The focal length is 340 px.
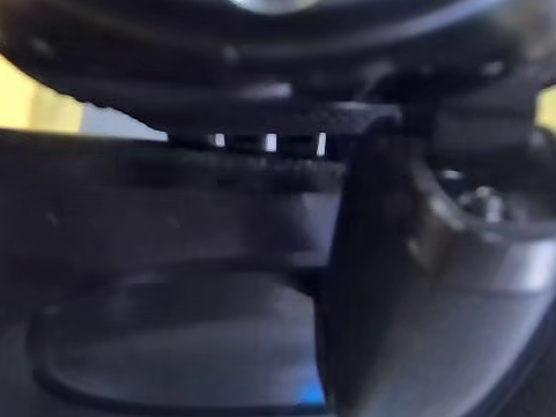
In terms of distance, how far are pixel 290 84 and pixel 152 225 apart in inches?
1.94

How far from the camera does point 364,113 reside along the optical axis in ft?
0.205

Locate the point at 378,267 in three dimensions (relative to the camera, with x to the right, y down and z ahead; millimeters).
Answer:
(17, 10, 59)

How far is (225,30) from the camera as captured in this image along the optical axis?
48 millimetres

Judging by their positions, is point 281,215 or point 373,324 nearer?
point 373,324

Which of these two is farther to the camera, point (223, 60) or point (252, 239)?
point (252, 239)

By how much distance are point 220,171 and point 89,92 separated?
34 millimetres

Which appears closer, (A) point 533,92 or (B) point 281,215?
(A) point 533,92

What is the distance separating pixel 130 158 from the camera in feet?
0.276

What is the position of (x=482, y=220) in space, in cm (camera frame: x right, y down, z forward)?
(2.8, 0.2, 4.8)

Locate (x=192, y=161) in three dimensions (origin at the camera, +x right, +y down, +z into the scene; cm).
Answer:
(-2.1, -1.2, 8.5)

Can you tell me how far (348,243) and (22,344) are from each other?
0.075 meters

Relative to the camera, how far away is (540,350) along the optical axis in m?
0.111

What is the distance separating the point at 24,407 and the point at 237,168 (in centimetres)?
7.3

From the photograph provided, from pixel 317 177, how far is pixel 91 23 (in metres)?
0.056

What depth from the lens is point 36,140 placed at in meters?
0.081

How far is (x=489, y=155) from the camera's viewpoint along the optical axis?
5.5 centimetres

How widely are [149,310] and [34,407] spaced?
0.032m

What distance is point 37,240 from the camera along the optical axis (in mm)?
78

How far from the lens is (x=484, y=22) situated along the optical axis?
48 millimetres

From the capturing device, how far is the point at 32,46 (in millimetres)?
52
